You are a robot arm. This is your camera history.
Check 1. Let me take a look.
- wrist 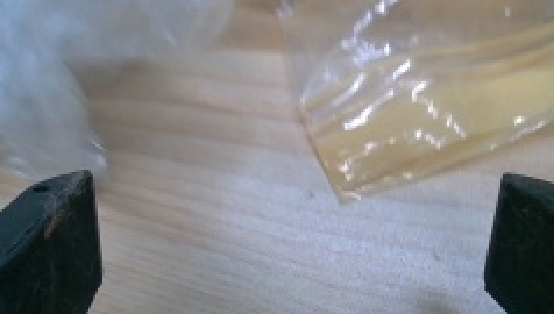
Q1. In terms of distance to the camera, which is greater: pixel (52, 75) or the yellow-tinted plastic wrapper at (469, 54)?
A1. yellow-tinted plastic wrapper at (469, 54)

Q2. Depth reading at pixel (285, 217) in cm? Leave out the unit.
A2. 12.9

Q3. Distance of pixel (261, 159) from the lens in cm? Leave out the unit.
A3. 13.8

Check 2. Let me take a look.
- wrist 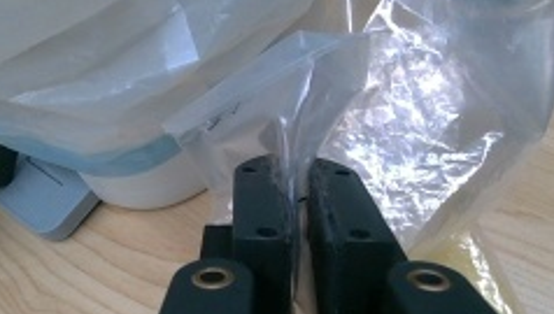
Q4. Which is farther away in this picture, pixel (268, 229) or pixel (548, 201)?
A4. pixel (548, 201)

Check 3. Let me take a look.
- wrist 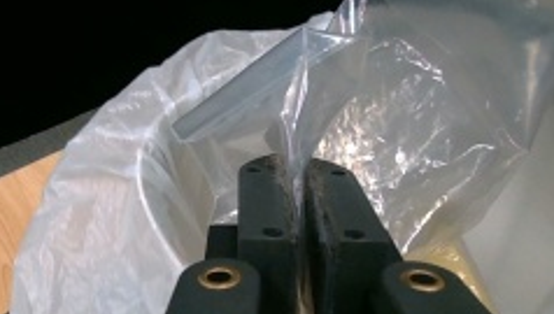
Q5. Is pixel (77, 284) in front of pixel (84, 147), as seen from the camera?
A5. yep

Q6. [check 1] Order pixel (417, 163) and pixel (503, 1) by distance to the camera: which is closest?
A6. pixel (417, 163)

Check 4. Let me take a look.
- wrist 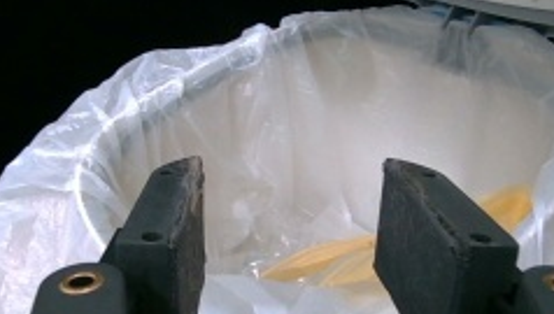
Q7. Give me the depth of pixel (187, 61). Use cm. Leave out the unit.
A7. 28.1

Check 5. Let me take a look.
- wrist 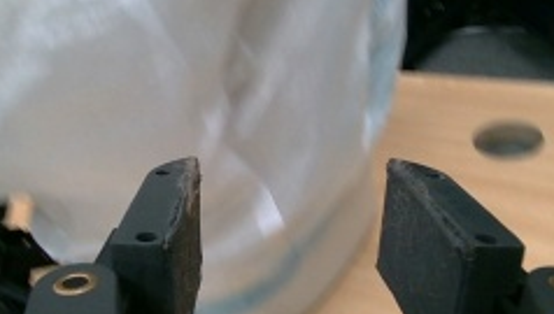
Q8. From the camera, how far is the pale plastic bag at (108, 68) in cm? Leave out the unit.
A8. 16.0

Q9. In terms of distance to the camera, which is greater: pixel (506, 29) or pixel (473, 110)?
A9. pixel (506, 29)

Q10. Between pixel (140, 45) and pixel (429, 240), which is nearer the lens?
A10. pixel (429, 240)

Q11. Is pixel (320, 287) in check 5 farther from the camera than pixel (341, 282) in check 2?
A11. yep

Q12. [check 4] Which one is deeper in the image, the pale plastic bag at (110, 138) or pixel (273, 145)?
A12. pixel (273, 145)

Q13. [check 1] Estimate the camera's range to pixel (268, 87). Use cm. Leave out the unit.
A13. 15.1

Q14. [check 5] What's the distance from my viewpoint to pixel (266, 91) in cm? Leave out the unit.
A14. 21.8

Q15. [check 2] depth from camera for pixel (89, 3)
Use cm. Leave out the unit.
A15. 13.6

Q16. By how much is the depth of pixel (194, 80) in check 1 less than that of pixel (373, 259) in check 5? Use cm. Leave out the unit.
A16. 18.3

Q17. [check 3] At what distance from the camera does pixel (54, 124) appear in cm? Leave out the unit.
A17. 134.1

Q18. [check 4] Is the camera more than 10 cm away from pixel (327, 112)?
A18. yep

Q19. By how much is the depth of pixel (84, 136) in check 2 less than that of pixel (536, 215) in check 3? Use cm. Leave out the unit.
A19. 9.5

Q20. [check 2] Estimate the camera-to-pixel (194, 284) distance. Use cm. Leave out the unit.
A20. 7.1

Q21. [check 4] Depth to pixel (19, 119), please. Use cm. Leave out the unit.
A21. 115.7

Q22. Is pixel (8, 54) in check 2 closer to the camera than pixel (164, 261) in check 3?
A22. yep

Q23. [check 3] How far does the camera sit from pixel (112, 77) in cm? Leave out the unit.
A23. 131.7

